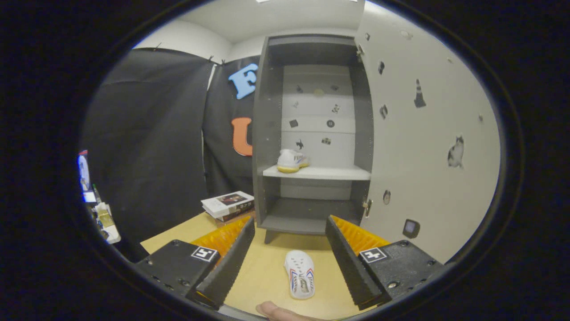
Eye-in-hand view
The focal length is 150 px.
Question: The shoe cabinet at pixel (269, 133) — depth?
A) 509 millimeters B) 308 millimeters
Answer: A

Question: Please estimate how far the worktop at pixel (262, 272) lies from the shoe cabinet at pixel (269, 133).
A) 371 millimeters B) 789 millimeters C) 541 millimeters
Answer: C

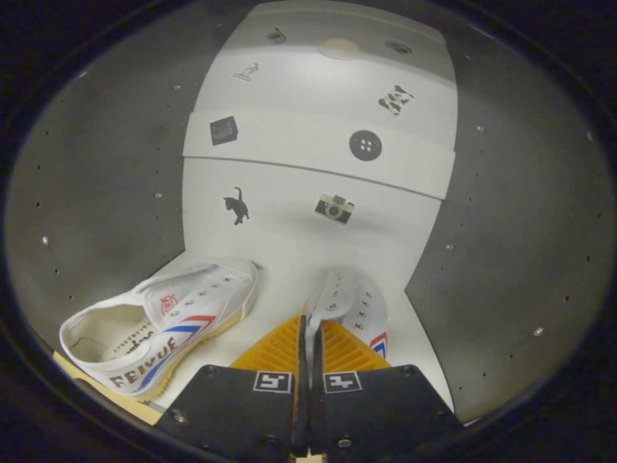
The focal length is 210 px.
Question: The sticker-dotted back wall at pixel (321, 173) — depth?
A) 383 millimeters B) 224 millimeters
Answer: B

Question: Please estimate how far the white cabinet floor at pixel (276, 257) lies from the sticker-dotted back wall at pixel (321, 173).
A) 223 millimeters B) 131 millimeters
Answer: B

